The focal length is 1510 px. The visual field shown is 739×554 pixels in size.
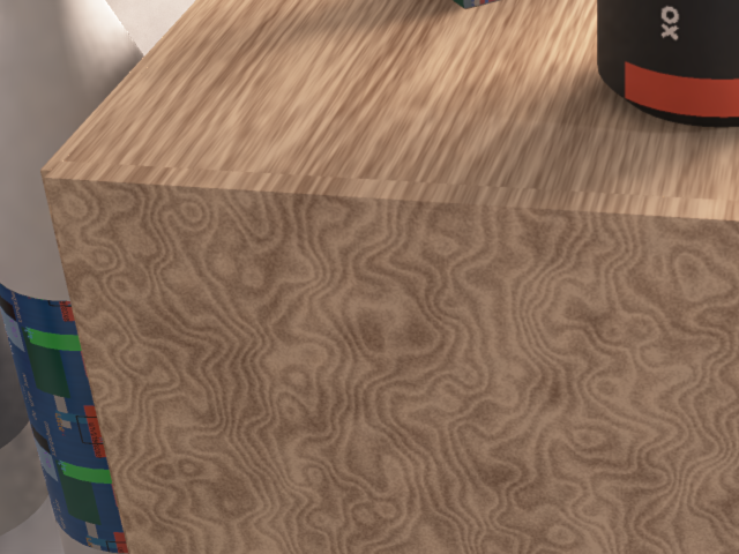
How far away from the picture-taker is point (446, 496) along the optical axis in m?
0.41

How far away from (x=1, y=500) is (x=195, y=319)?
0.25 metres

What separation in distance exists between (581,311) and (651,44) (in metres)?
0.07

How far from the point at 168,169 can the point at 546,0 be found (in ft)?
0.46

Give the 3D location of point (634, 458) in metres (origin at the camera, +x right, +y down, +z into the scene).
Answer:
(0.068, 0.046, 0.384)

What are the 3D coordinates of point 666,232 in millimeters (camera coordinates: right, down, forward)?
(68, -10, 346)

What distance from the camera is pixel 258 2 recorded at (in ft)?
1.56

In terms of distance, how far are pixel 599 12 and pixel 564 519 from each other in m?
0.13

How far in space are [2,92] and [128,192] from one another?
106 millimetres

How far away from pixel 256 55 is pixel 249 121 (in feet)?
0.14

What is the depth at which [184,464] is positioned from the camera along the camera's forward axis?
429 millimetres

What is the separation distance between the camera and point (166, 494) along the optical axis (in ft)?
1.43

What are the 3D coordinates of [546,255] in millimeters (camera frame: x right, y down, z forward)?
(42, -5, 358)

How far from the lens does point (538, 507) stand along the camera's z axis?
40.1cm

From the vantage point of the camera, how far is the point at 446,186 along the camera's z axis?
36.4cm

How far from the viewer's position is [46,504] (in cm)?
63.4

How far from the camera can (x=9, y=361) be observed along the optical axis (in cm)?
59.9

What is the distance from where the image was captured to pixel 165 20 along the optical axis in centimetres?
112.7
